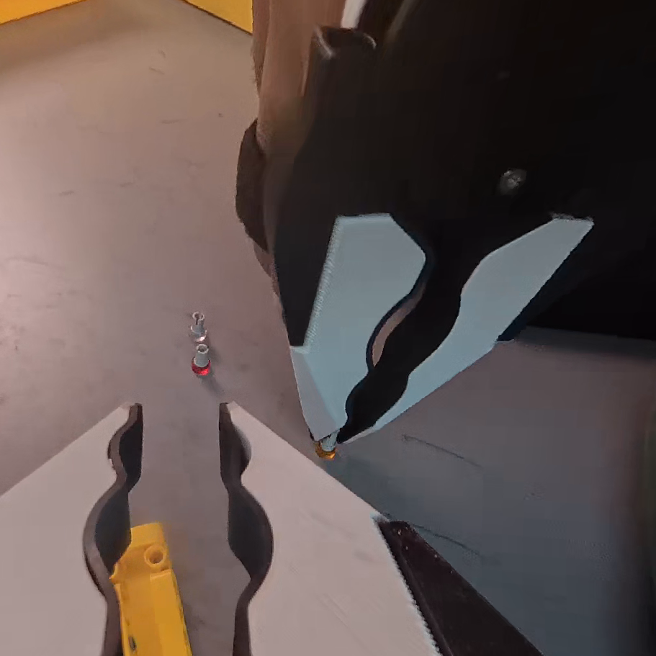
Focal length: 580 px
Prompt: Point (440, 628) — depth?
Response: 0.076 m.

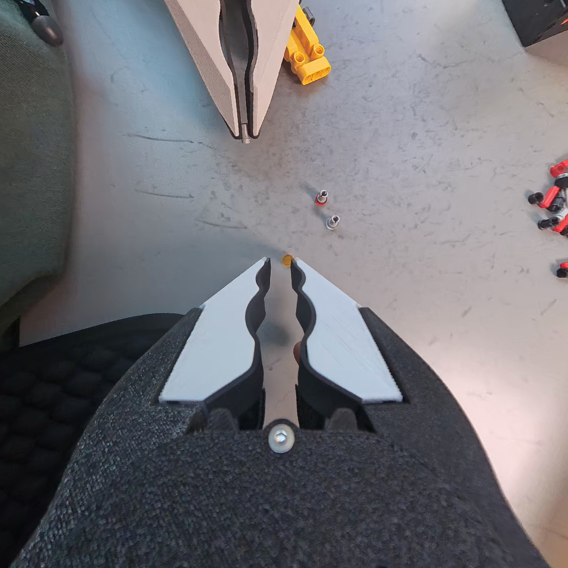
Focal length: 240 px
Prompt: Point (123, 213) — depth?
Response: 0.156 m.

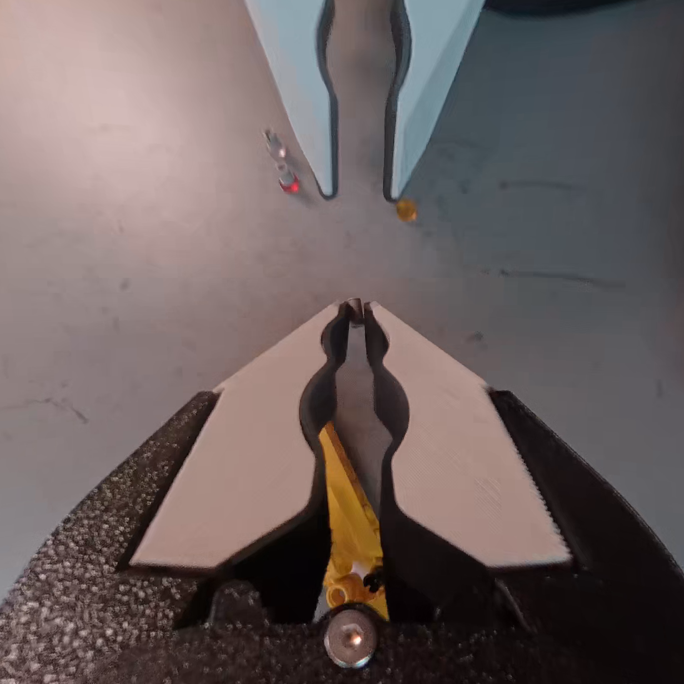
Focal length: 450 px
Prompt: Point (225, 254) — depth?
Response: 0.189 m.

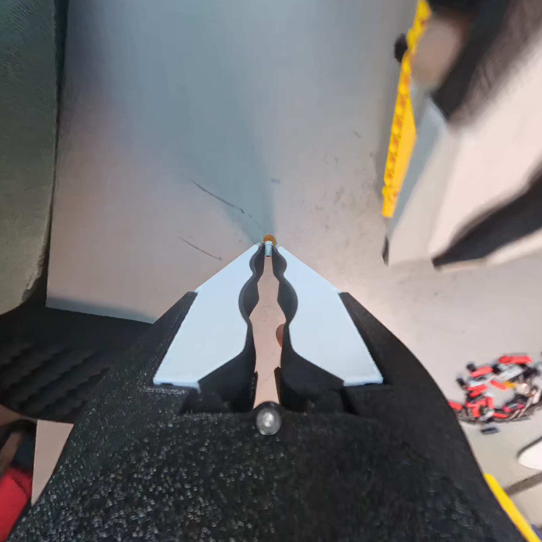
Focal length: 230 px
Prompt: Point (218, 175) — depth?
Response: 0.135 m.

